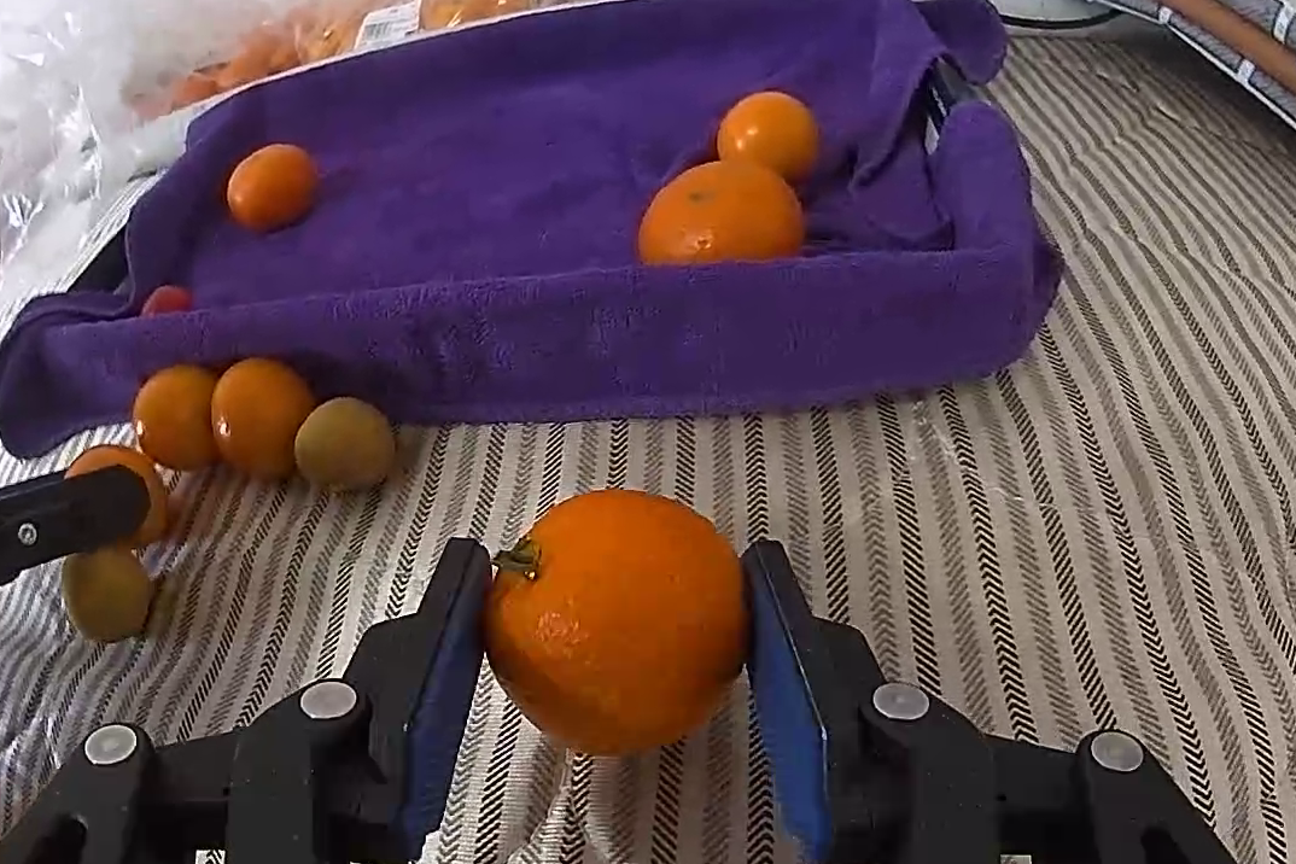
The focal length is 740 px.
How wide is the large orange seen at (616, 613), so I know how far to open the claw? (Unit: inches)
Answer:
The breadth of the large orange seen at (616, 613) is about 1.5 in.
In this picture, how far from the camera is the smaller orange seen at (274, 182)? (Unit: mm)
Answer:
The camera sees the smaller orange seen at (274, 182) at a depth of 278 mm.
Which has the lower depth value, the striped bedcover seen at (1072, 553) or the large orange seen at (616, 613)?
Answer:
Of the striped bedcover seen at (1072, 553) and the large orange seen at (616, 613), the lower depth value goes to the large orange.
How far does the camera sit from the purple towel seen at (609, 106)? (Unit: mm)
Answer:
The distance from the camera to the purple towel seen at (609, 106) is 289 mm.
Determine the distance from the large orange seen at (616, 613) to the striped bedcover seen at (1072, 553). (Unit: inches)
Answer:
Between the large orange seen at (616, 613) and the striped bedcover seen at (1072, 553), the distance is 3.9 in.
